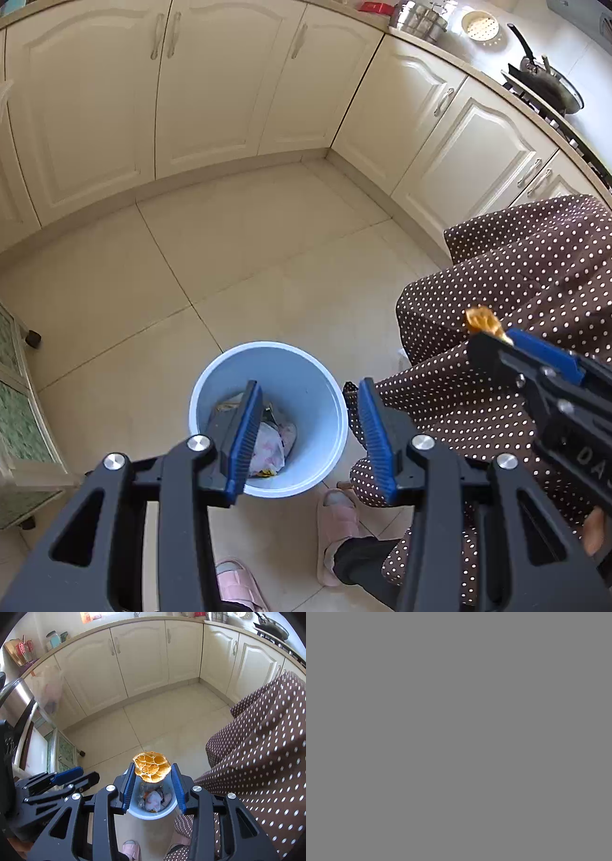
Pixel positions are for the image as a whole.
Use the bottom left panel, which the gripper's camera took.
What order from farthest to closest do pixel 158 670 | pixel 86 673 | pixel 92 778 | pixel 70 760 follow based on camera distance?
pixel 158 670, pixel 86 673, pixel 70 760, pixel 92 778

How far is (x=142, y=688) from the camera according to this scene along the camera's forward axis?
1.033 metres

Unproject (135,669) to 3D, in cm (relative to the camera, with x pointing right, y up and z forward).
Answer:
(-14.2, 55.1, 85.1)

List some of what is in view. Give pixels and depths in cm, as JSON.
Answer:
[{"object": "bin", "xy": [151, 817], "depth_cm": 35.6}]

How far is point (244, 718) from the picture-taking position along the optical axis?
0.180 metres

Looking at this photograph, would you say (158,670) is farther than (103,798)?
Yes

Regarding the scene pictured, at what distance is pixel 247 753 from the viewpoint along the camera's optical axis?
4.80 inches

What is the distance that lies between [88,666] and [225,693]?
1.230 metres

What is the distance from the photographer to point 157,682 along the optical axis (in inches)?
41.34

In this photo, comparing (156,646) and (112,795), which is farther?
(156,646)

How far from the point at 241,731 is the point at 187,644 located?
3.461 feet

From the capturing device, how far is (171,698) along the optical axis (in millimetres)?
1109

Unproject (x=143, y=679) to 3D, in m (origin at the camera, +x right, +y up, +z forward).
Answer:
(-0.075, 0.511, 0.959)

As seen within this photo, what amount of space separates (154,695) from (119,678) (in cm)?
41.6

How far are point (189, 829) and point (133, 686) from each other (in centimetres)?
104.8

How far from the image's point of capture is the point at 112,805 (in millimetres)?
62

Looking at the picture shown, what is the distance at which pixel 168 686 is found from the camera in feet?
3.745

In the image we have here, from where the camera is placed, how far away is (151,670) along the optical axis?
92.3 cm
